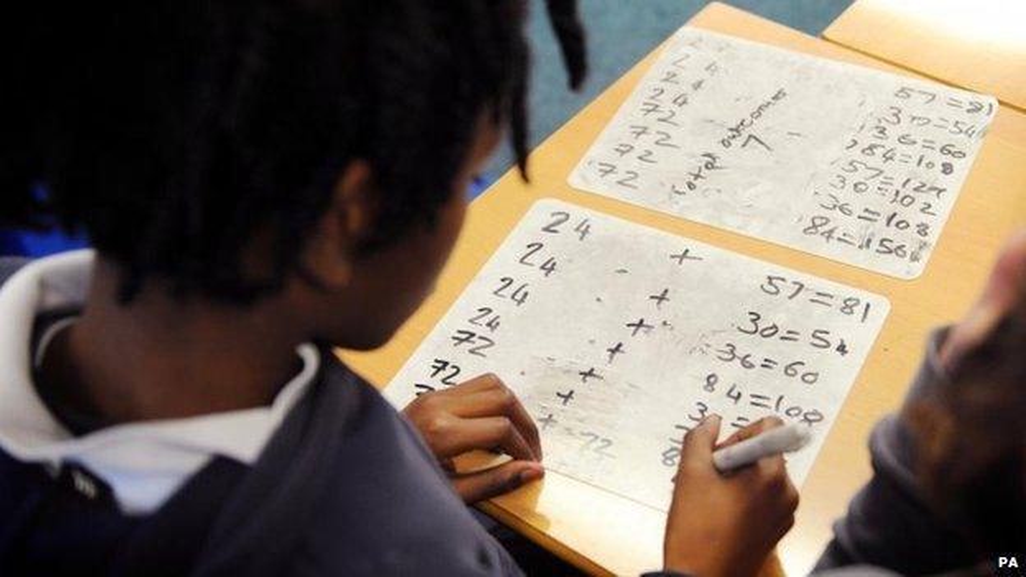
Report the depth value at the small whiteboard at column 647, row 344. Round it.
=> 43 in
